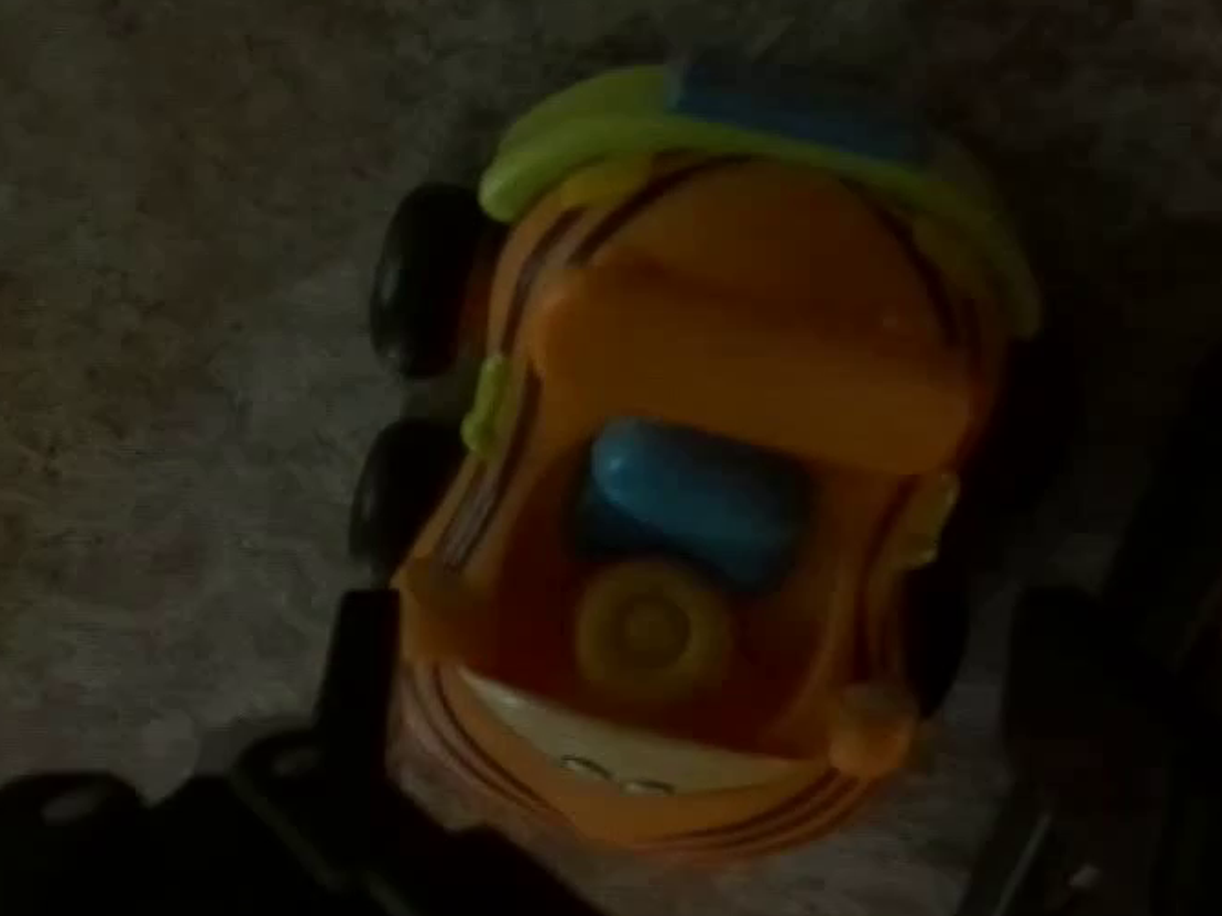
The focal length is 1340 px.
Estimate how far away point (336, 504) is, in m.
0.25
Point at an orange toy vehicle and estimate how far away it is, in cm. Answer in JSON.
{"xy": [739, 310], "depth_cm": 14.4}
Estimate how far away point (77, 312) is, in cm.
23.6
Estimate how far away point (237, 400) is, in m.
0.24
